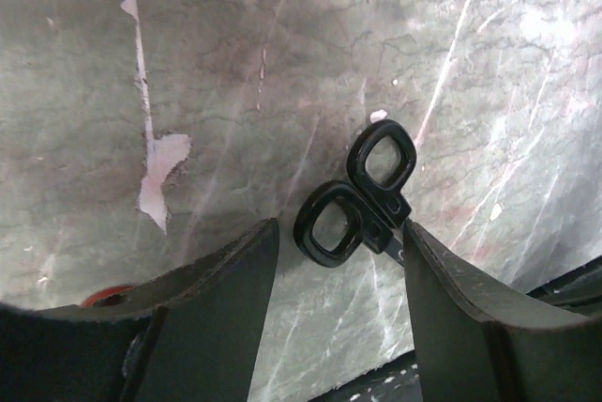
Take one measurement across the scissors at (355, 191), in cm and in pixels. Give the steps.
Real size ≈ 5.4 cm
Edge pixels: (348, 259), (362, 133)
Size in the image = √((362 − 348)² + (259 − 133)²) = 127 px
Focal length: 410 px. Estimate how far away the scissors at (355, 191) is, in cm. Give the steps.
Distance = focal length × real size ÷ size in the image = 410 × 5.4 ÷ 127 = 17.4 cm
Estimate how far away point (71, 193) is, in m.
0.114
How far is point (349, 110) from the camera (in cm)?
15.7
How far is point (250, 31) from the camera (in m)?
0.128
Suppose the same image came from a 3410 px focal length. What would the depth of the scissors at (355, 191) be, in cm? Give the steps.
Distance = focal length × real size ÷ size in the image = 3410 × 5.4 ÷ 127 = 145.0 cm
